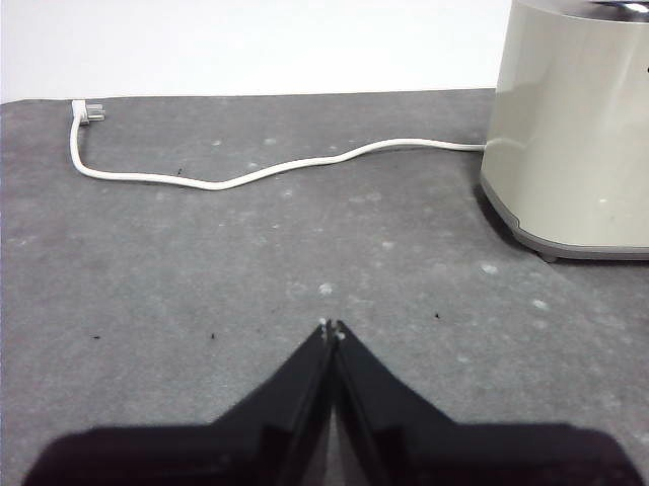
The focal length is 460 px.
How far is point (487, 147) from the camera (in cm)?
42.1
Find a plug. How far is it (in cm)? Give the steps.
Location: (88, 113)
Edge pixels: (73, 112), (104, 112)
Span in the image = 104 - 73 = 31 px
Real span ≈ 4.1 cm
Depth = focal length × real span / span in the image = 460 × 4.1 / 31 = 60.8 cm
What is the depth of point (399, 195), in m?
0.448
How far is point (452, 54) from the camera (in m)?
0.736
